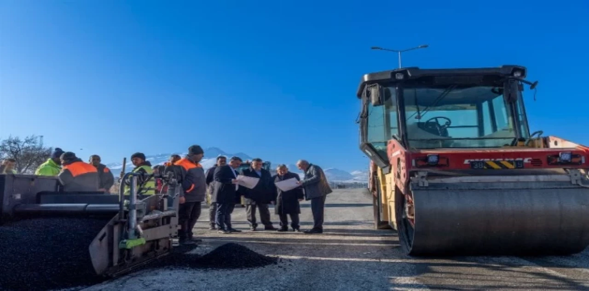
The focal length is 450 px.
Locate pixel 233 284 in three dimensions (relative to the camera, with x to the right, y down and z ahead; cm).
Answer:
(-61, 139, 449)

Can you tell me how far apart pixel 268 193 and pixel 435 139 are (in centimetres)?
445

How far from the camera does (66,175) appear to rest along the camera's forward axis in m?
6.77

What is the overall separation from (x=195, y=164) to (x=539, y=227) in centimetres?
536

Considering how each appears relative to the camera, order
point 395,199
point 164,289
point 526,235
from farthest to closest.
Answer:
point 395,199 → point 526,235 → point 164,289

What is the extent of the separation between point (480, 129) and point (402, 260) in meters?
2.41

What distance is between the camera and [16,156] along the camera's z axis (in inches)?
1131

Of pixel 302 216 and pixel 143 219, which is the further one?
pixel 302 216

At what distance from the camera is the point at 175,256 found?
5.91 metres

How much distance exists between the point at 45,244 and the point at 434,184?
14.2 feet

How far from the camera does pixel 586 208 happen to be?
16.4 feet

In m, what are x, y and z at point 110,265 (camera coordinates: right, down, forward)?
(-1.87, 1.22, 4.54)

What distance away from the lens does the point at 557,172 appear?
5316mm

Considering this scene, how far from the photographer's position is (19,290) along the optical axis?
3932 millimetres

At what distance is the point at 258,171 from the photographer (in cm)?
1002

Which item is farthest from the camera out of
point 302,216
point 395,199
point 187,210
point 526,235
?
point 302,216

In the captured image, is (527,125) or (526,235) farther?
(527,125)

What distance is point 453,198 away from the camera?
511 cm

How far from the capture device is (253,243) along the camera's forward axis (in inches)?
294

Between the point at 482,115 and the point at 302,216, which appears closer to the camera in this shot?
the point at 482,115

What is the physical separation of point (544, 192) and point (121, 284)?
469 cm

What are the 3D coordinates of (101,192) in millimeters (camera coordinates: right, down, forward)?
(-3172, 773, 7355)

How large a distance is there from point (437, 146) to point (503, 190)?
1.34 metres
